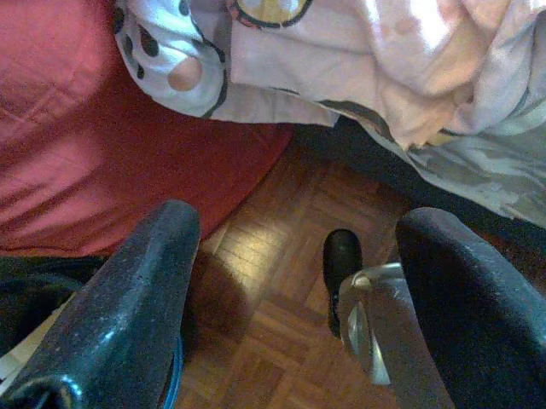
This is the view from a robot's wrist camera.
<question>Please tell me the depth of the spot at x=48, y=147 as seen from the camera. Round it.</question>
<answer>Its depth is about 10 in.</answer>
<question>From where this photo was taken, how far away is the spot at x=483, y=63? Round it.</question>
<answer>It's about 8 in away.</answer>
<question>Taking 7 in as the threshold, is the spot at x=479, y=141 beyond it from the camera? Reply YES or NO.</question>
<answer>YES</answer>
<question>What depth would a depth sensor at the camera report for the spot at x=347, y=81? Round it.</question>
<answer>That's 10 in.</answer>
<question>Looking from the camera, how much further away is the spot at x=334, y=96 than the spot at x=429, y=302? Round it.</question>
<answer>The spot at x=334, y=96 sits 7 in further back.</answer>
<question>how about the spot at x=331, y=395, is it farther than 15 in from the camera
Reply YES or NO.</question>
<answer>YES</answer>
